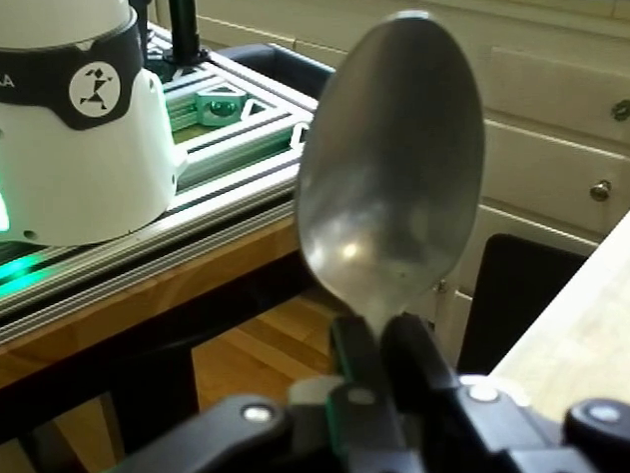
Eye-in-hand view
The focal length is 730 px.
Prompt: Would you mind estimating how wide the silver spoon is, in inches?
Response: 1.6 inches

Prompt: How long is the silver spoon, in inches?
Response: 2.6 inches

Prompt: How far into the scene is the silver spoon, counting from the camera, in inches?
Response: 6.5 inches

